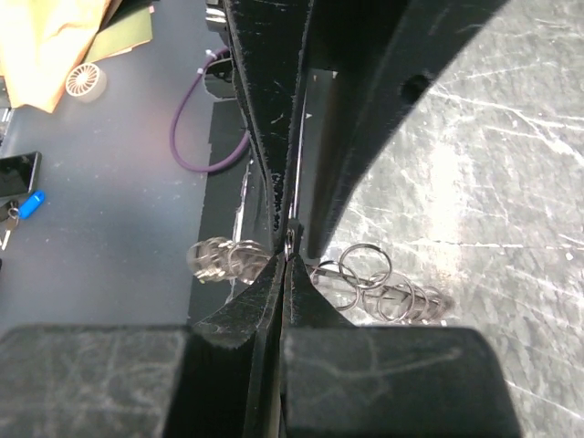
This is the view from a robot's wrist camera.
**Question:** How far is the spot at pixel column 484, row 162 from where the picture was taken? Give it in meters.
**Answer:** ~0.405 meters.

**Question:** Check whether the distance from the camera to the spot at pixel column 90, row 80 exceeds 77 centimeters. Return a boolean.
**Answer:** False

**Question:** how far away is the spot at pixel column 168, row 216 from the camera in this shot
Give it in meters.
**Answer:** ~0.472 meters.

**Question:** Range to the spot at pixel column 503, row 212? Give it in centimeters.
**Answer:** ~38.5 centimeters.

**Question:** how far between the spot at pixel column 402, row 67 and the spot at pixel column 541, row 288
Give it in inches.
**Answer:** ~14.1 inches.

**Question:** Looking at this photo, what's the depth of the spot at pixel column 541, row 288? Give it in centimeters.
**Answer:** ~35.6 centimeters.

